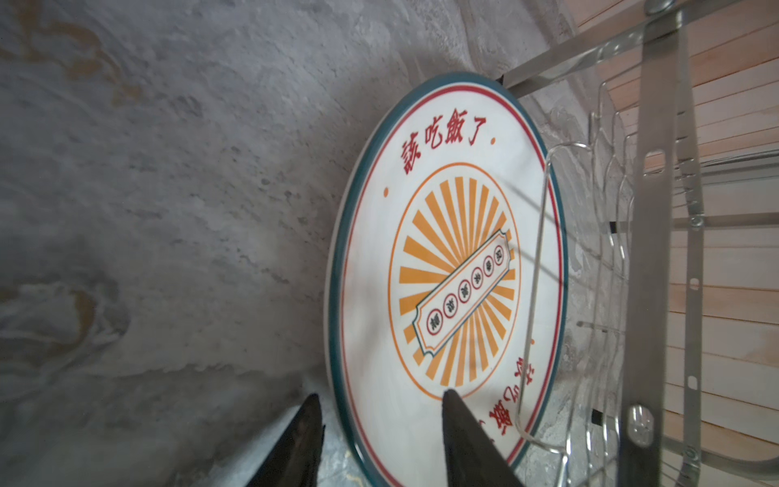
How far ahead along the tool axis is the cream plate at pixel (434,246) from the TCP? 6.8 centimetres
Looking down the gripper's axis, how far ahead of the tips is the dish rack at pixel (642,168)? 5.4 centimetres
If the end effector should aim straight at the dish rack at pixel (642,168), what in-plane move is needed? 10.9 centimetres right, 6.5 centimetres up
For alignment with the cream plate at pixel (434,246), would you move the gripper left or right? Right
What up/down adjustment of the end effector, in its own frame, centers it on the cream plate at pixel (434,246)? 2.4 centimetres up
